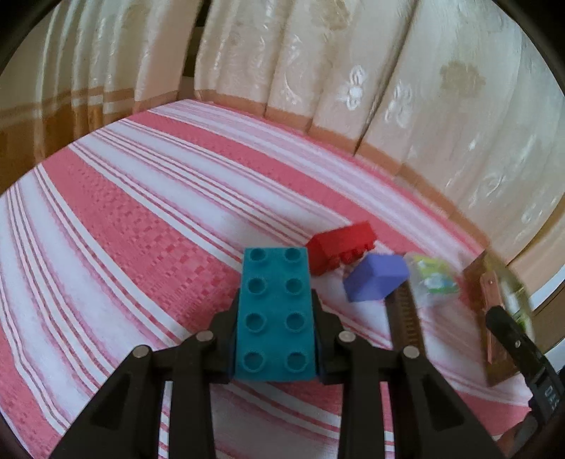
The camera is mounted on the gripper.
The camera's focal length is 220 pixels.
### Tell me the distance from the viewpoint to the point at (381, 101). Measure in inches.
The point at (381, 101) sits about 10.7 in away.

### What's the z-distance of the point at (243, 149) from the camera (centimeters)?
Depth: 26.7 cm.

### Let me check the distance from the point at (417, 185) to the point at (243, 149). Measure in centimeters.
Close to 33.9 cm.

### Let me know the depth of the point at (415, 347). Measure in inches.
Depth: 2.5 in.

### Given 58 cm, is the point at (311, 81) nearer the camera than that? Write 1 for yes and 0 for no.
1

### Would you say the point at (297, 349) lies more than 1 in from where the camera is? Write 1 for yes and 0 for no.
1

